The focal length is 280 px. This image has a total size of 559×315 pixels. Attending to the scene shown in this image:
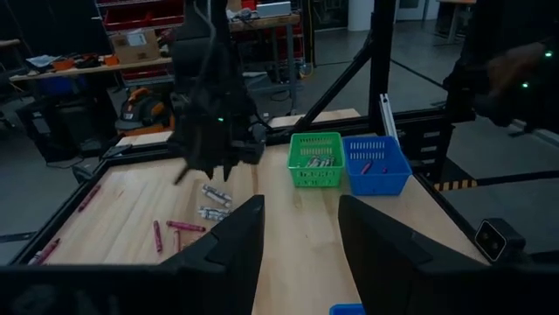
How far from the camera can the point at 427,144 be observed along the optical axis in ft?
2.569

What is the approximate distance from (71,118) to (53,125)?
16.8 cm

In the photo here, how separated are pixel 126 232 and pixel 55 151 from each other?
9.174 feet

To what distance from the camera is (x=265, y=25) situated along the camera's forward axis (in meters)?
2.331

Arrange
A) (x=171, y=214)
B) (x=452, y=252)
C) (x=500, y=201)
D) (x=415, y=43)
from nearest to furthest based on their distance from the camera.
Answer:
(x=452, y=252) < (x=171, y=214) < (x=500, y=201) < (x=415, y=43)

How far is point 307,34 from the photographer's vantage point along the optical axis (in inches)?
152.60

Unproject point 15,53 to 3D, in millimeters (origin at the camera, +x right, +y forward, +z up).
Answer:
(-2965, 3129, 1182)

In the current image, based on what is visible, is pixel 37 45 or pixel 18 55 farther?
pixel 37 45

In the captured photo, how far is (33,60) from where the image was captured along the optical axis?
2.494 meters

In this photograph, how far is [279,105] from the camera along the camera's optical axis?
122.16 inches

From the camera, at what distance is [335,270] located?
41.1 cm

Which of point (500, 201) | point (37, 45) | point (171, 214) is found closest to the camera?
point (171, 214)

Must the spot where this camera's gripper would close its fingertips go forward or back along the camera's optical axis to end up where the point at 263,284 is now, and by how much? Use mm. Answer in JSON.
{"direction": "forward", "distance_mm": 293}

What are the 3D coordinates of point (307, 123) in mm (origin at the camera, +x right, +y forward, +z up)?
(67, 739, 94)

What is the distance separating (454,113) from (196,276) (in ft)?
2.875

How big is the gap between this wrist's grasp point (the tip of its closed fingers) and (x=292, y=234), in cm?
38.5

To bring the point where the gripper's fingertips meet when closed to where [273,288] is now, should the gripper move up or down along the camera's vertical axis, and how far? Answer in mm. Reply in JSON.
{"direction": "down", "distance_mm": 161}

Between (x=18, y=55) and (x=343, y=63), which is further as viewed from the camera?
(x=343, y=63)

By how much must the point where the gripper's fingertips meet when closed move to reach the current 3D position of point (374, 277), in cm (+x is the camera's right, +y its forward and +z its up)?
(1.5, -3.2, -1.3)

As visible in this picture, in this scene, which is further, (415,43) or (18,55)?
(415,43)

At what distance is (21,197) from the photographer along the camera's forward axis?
2181 mm

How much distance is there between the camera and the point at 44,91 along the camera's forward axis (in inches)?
107.27

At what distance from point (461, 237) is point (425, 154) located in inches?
15.90

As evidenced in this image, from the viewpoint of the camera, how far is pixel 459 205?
1669mm

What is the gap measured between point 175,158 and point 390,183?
535 millimetres

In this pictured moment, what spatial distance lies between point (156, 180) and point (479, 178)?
198.2 cm

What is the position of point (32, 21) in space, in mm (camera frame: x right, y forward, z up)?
(-2910, 3285, 1620)
